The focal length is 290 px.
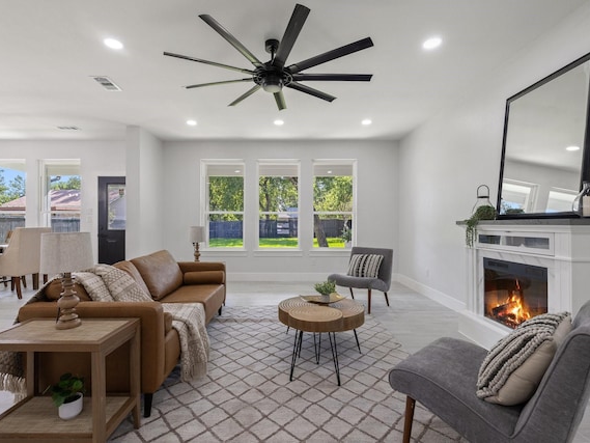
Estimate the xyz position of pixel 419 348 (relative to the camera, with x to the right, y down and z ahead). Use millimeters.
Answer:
(1221, 1242, 2892)

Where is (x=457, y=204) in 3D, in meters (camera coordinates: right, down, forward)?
(2.16, -0.22, 3.92)

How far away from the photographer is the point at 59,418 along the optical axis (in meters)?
1.50

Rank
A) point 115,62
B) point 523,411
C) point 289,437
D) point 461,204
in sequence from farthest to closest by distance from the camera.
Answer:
point 461,204 → point 115,62 → point 289,437 → point 523,411

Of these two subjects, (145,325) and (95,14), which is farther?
(95,14)

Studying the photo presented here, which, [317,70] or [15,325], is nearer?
[15,325]

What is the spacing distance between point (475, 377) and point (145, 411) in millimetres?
1927

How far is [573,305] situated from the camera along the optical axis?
2014 mm

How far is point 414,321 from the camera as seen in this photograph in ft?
11.9

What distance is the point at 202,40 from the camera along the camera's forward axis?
2.69 meters

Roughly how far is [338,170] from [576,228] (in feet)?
14.5

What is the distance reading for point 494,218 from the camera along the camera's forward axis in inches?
116

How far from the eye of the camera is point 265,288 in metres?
5.26

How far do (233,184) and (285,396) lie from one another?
4708 millimetres

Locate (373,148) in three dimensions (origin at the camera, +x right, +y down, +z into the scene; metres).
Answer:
(1.60, -1.47, 5.96)

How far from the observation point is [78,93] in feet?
12.4

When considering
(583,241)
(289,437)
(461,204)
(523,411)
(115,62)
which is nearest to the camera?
(523,411)

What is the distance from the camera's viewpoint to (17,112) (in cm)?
444

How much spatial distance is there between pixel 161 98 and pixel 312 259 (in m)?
3.88

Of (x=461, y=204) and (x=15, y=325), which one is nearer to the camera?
(x=15, y=325)

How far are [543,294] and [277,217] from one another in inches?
179

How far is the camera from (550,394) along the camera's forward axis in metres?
1.11

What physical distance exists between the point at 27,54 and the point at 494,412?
4.60 metres
